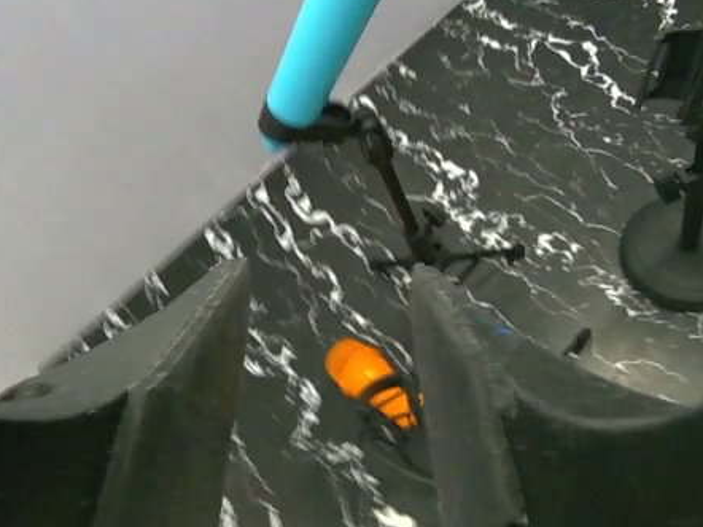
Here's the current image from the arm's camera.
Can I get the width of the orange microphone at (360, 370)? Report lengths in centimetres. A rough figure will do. 4 cm.
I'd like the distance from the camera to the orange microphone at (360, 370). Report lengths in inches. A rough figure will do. 24 in.
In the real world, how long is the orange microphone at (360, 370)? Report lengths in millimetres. 111 mm.
